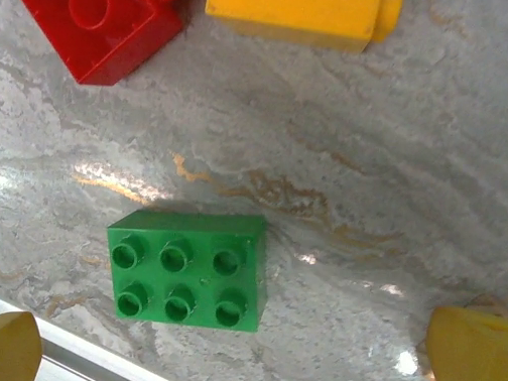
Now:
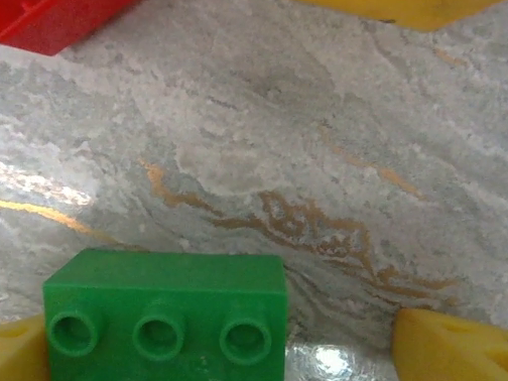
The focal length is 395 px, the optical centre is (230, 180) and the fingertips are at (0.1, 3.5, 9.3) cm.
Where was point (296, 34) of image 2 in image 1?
[267, 61]
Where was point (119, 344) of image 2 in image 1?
[151, 265]
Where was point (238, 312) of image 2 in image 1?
[221, 245]
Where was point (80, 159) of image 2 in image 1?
[131, 151]
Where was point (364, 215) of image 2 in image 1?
[322, 186]
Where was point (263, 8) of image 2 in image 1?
[244, 45]
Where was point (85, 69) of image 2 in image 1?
[132, 92]
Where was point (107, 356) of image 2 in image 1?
[145, 273]
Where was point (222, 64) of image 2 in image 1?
[219, 84]
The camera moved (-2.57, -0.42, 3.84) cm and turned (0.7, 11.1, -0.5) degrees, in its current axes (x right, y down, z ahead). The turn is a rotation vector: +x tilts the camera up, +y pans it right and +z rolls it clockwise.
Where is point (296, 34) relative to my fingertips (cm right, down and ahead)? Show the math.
In image 1: (267, 61)
Lens distortion: small
Without the rotation = (267, 61) rotated by (-0.7, -11.1, 0.5) degrees = (191, 66)
Parallax in x = 191 - 296 = -105 px
Pixels from centre = 191 - 230 = -39 px
Depth = (focal length * move right - pixels from centre * move ahead) / parallax = (395 * (-2.57) - (-39) * 3.84) / (-105) = (-1015.15 - (-149.76)) / (-105) = -865.39 / (-105) = 8.2 cm
Right of the camera = (x - centre x) * depth / focal length = (296 - 230) * 8.2 / 395 = 1.4 cm
Down from the camera = (y - centre y) * depth / focal length = (34 - 180) * 8.2 / 395 = -3.0 cm
From the fingertips = (right, down, depth) - fingertips = (1.4, -3.0, 8.2) - (0.1, 3.5, 9.3) = (1.3, -6.5, -1.1) cm
Would the fingertips close on that exact spot? no
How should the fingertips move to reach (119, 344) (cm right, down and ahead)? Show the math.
In image 1: (151, 265)
Lens distortion: small
Without the rotation = (151, 265) rotated by (-0.7, -11.1, 0.5) degrees = (66, 274)
Parallax in y = 274 - 344 = -70 px
Pixels from centre = 274 - 180 = 94 px
Depth = (focal length * move down - pixels from centre * move ahead) / parallax = (395 * (-0.42) - 94 * 3.84) / (-70) = (-165.9 - 360.96) / (-70) = -526.86 / (-70) = 7.5 cm
Right of the camera = (x - centre x) * depth / focal length = (119 - 230) * 7.5 / 395 = -2.1 cm
Down from the camera = (y - centre y) * depth / focal length = (344 - 180) * 7.5 / 395 = 3.1 cm
From the fingertips = (right, down, depth) - fingertips = (-2.1, 3.1, 7.5) - (0.1, 3.5, 9.3) = (-2.2, -0.4, -1.8) cm
Would the fingertips close on that exact spot? maybe
